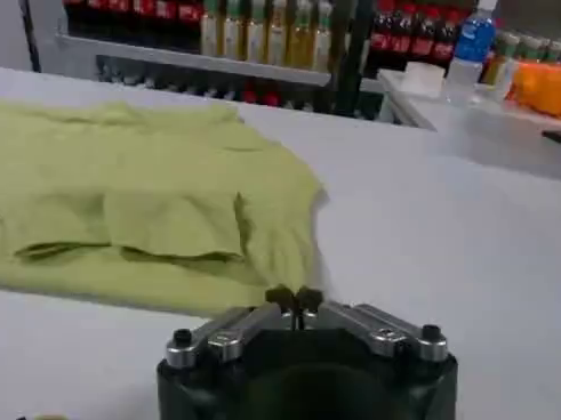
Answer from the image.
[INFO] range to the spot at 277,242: 29 cm
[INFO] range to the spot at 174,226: 27 cm
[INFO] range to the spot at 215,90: 143 cm
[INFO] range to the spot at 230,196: 32 cm
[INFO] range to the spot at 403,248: 31 cm
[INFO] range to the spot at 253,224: 30 cm
